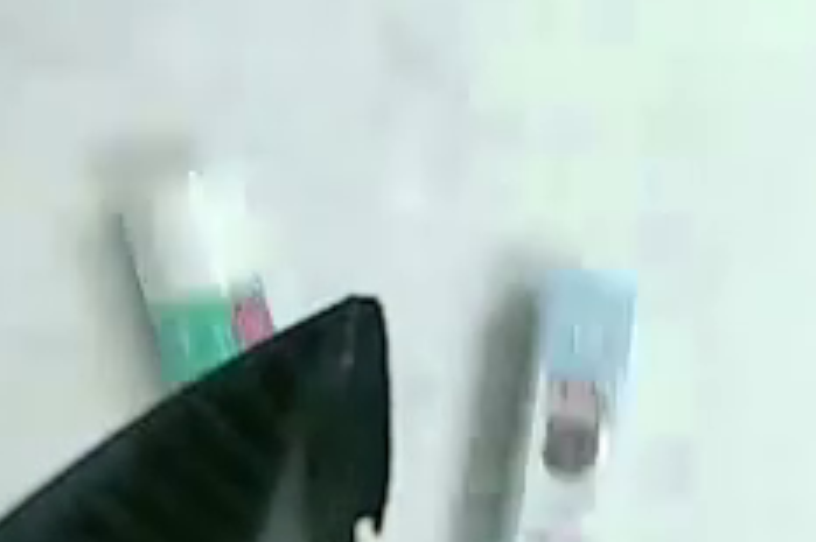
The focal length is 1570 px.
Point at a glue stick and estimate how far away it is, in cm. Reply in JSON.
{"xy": [190, 274], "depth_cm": 33.4}
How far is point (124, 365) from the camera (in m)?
0.325
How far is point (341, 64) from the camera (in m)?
0.359
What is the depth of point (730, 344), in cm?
36.7
